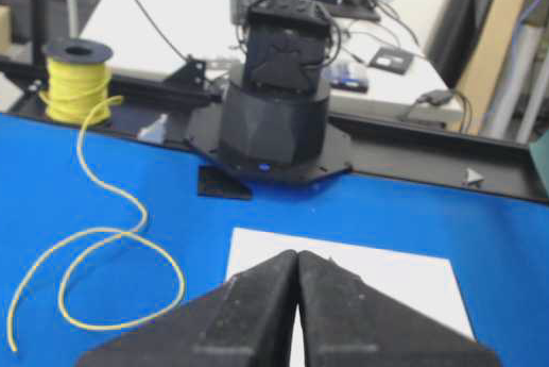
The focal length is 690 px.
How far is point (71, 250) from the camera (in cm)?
59.6
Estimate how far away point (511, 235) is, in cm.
77.3
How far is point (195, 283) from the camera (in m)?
0.590
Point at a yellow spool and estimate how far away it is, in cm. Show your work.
Pixel: (73, 78)
Endpoints: (75, 123), (77, 38)
Span in the image = √((77 - 75)² + (123 - 38)²) = 85 px
Real span ≈ 10.5 cm
Distance from the camera = focal length · real span / span in the image = 690 · 10.5 / 85 = 85.2 cm
